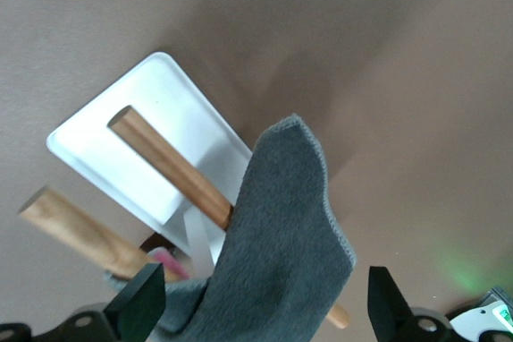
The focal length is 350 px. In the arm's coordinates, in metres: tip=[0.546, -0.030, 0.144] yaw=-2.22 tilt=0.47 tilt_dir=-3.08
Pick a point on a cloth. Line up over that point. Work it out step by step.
Cloth: pixel (273, 242)
Spot straight below the gripper: (255, 255)
Offset right in the image ≈ 0.011 m
Offset up in the image ≈ 0.003 m
Image right, in the arm's axes = (cos(yaw), sin(yaw)) = (cos(-2.22), sin(-2.22)) = (-0.605, -0.797)
Image up, in the arm's axes = (-sin(yaw), cos(yaw)) = (0.797, -0.605)
Move = offset right × image right + offset up × image up = 0.011 × (-0.605, -0.797) + 0.003 × (0.797, -0.605) = (-0.004, -0.011) m
Goal = tip + move = (0.546, -0.030) + (-0.004, -0.011) = (0.542, -0.041) m
Distance to move = √((-0.004)² + (-0.011)²) = 0.012 m
Already lined up (within 0.02 m)? 0.012 < 0.02, so yes
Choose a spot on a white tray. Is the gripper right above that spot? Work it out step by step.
White tray: pixel (157, 98)
Spot straight below the gripper: (255, 255)
Offset right in the image ≈ -0.041 m
Offset up in the image ≈ 0.059 m
Image right, in the arm's axes = (cos(yaw), sin(yaw)) = (cos(-2.22), sin(-2.22)) = (-0.605, -0.797)
Image up, in the arm's axes = (-sin(yaw), cos(yaw)) = (0.797, -0.605)
Move = offset right × image right + offset up × image up = -0.041 × (-0.605, -0.797) + 0.059 × (0.797, -0.605) = (0.072, -0.003) m
Goal = tip + move = (0.546, -0.030) + (0.072, -0.003) = (0.618, -0.033) m
Distance to move = √(0.072² + (-0.003)²) = 0.072 m
Lined up (within 0.02 m)? 0.072 ≥ 0.02, so no
